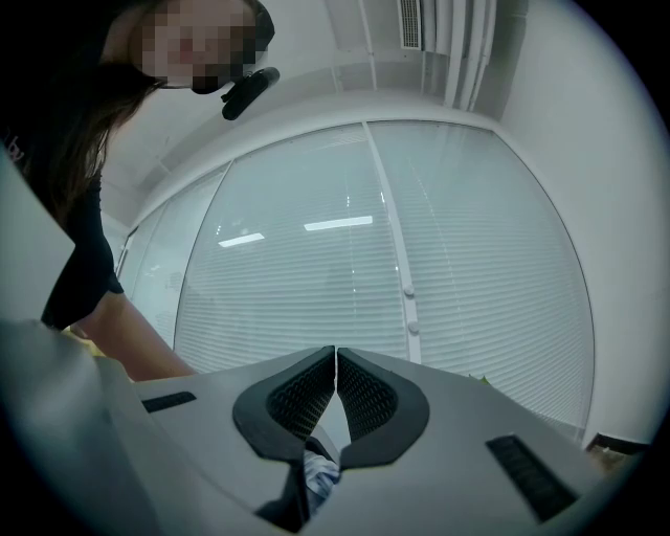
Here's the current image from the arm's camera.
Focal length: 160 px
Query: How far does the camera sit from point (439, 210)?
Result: Point (439, 210) has a depth from the camera of 52 cm.
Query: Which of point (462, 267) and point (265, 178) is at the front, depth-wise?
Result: Between point (462, 267) and point (265, 178), the one that comes first in depth is point (462, 267).
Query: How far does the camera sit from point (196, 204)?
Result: From the lens, point (196, 204) is about 91 cm away.
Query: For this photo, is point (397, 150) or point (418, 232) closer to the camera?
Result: Comparing point (397, 150) with point (418, 232), the nearer to the camera is point (418, 232).
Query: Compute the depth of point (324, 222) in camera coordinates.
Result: Looking through the camera, point (324, 222) is about 60 cm away.
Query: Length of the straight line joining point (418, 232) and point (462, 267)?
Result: The 3D distance between point (418, 232) and point (462, 267) comes to 19 cm.
